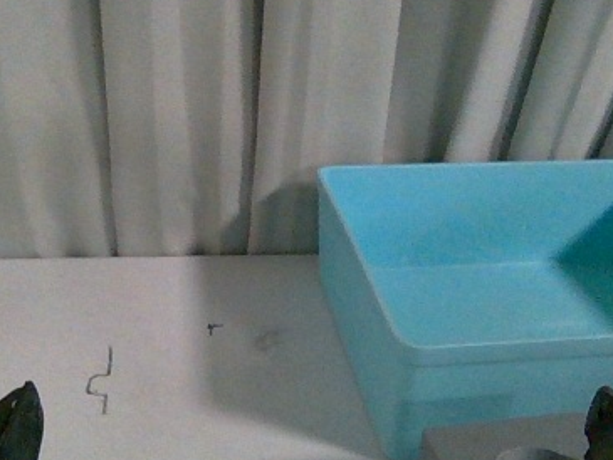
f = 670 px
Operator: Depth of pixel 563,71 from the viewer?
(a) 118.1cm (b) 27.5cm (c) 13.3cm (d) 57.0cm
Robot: d
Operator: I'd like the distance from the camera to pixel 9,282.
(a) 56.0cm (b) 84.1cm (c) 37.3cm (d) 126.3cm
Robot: a
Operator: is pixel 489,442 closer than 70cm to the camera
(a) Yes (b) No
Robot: a
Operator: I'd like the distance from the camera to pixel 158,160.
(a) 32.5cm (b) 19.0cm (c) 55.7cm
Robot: c
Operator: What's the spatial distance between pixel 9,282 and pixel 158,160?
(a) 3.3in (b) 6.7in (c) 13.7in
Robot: b
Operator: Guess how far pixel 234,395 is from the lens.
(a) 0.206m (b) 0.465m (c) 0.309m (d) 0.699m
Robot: b
